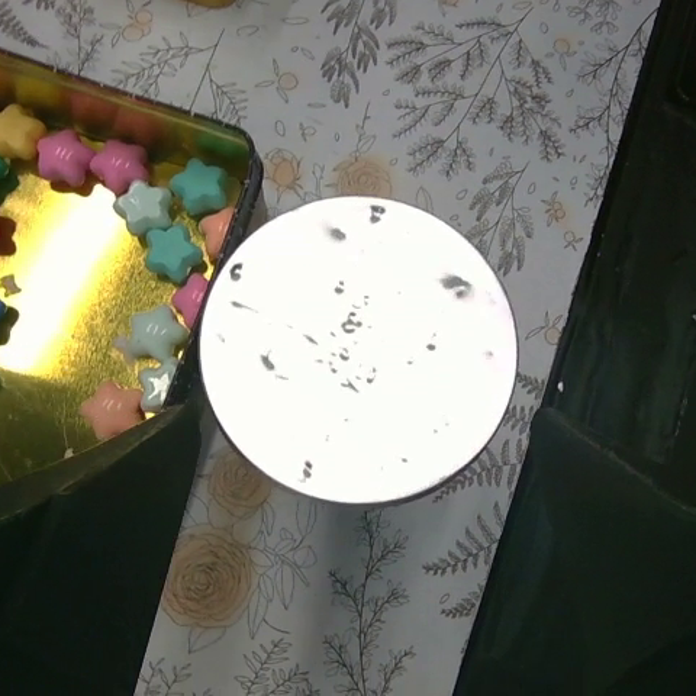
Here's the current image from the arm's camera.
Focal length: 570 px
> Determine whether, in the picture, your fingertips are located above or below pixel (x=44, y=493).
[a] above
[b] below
[a] above
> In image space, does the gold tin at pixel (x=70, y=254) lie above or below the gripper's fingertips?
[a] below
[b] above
[b] above
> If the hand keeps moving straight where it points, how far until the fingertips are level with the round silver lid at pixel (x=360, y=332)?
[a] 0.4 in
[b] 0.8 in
[b] 0.8 in
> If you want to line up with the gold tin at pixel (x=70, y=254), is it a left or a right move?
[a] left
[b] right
[a] left
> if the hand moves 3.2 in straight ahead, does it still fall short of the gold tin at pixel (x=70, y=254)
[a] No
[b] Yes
[b] Yes
